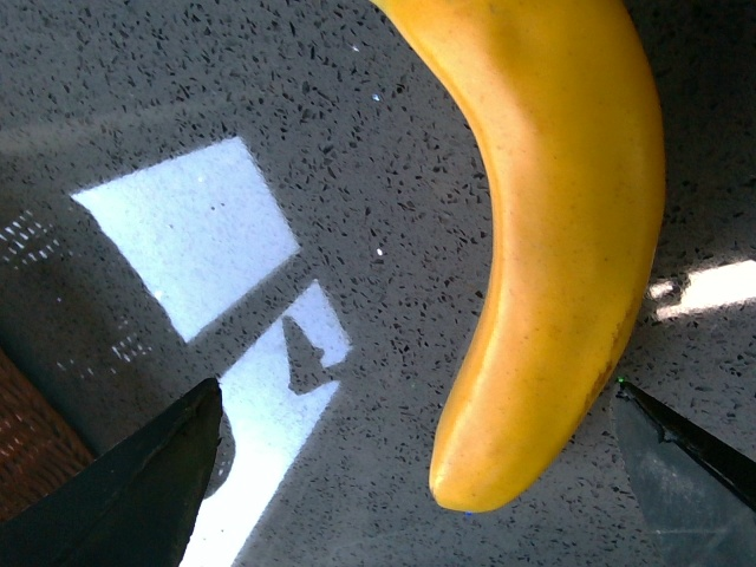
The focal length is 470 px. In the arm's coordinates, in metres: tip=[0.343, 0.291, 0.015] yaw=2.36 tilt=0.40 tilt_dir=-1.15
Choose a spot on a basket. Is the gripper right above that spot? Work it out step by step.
Basket: pixel (43, 451)
Spot straight below the gripper: (474, 287)
Offset right in the image: about -0.225 m
Offset up in the image: about -0.129 m
Image right, in the arm's axes = (cos(yaw), sin(yaw)) = (cos(2.36), sin(2.36)) = (-0.710, 0.704)
Image up, in the arm's axes = (-sin(yaw), cos(yaw)) = (-0.704, -0.710)
Move = offset right * image right + offset up * image up = -0.225 * (-0.710, 0.704) + (-0.129) * (-0.704, -0.710) = (0.251, -0.067) m
Target = tip + move = (0.343, 0.291) + (0.251, -0.067) = (0.594, 0.224) m
Distance to move = sqrt(0.251^2 + (-0.067)^2) = 0.260 m
Lined up (within 0.02 m)? 0.260 >= 0.02, so no
